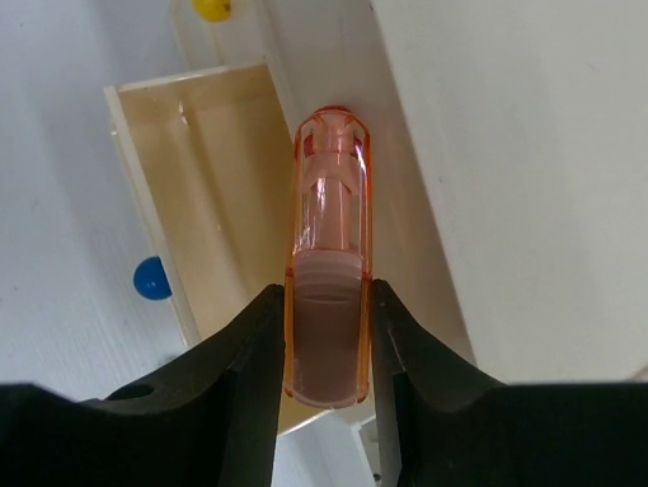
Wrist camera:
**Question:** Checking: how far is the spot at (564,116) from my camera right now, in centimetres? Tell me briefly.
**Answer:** 14.6 cm, roughly.

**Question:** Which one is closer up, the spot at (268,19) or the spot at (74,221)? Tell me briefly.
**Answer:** Going with the spot at (268,19).

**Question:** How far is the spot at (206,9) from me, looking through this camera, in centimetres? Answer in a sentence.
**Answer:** That's 22.1 cm.

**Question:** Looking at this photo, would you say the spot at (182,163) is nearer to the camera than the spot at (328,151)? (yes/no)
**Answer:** no

